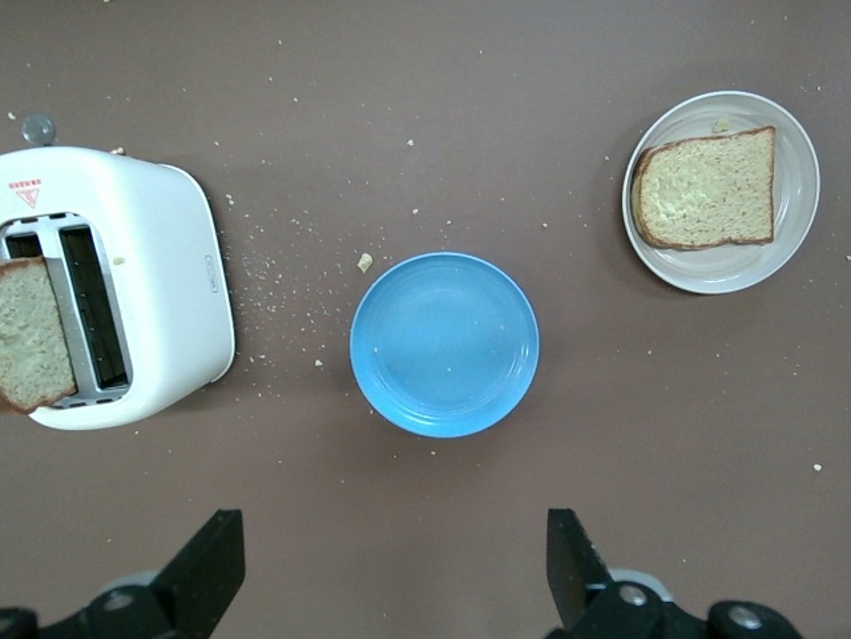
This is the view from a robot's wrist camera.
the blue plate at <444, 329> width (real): 0.197 m
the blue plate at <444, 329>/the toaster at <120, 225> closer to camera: the toaster
